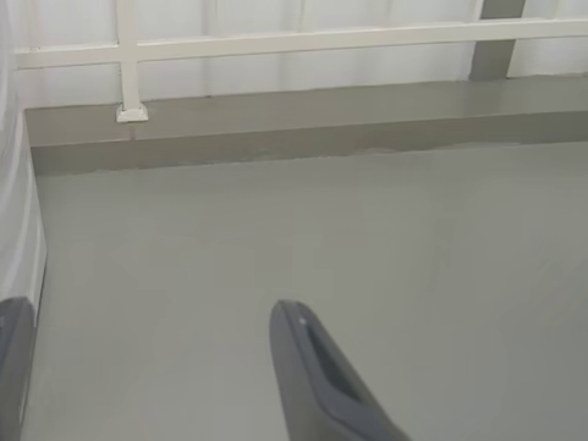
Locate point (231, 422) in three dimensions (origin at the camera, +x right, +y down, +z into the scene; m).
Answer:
(-0.074, 0.245, 0.721)

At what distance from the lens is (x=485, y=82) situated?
5.563ft

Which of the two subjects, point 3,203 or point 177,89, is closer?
point 3,203

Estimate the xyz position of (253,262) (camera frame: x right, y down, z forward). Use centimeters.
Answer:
(-6.9, 7.0, 103.2)

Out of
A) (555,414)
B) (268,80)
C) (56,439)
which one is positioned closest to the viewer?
(56,439)

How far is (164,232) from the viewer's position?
110.0 centimetres

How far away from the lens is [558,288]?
103.5 cm

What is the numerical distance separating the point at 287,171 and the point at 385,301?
0.476 meters

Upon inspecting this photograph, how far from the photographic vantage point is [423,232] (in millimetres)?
1157

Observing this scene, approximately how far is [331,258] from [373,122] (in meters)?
0.469

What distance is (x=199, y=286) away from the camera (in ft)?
3.153

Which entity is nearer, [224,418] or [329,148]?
[224,418]

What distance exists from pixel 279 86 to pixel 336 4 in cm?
23.9

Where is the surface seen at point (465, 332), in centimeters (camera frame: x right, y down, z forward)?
(23.0, 15.9, 91.6)

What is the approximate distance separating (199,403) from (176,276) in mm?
288

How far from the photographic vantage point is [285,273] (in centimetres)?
101.2

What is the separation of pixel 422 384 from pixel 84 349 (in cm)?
45.0

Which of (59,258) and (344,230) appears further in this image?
(344,230)

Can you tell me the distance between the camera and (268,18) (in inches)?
57.08

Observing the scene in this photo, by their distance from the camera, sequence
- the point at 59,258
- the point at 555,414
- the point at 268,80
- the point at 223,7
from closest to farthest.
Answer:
the point at 555,414, the point at 59,258, the point at 223,7, the point at 268,80

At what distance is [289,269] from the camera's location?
3.346 ft

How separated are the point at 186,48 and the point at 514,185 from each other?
73.7 centimetres

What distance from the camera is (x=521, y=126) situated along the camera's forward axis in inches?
59.77
